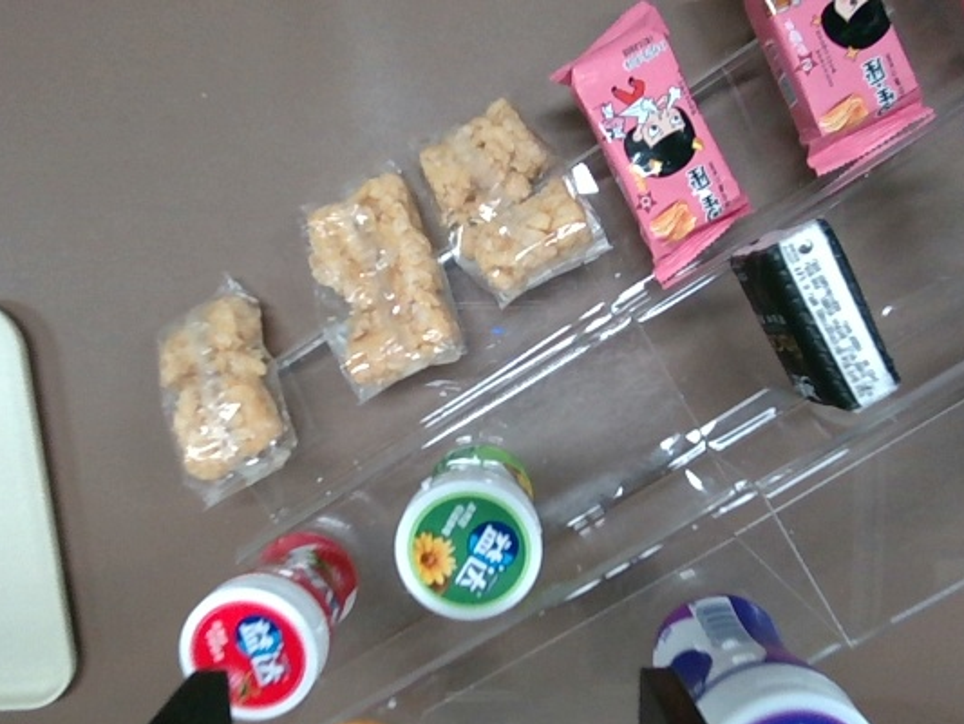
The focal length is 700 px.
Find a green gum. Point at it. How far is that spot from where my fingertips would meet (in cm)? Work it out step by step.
Where the fingertips would meet: at (441, 675), depth ≈ 15.5 cm
Green gum: at (471, 543), depth ≈ 25.7 cm
Ahead = object depth − fingertip depth = 25.7 − 15.5 = 10.2 cm
Right of the fingertips ≈ 0.4 cm
Down from the fingertips ≈ -1.3 cm
Distance = √(ahead² + right² + down²) = √(10.2² + 0.4² + (-1.3)²) = 10.3 cm
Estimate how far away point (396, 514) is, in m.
0.430
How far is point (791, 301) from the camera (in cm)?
27.0
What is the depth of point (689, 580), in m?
0.428
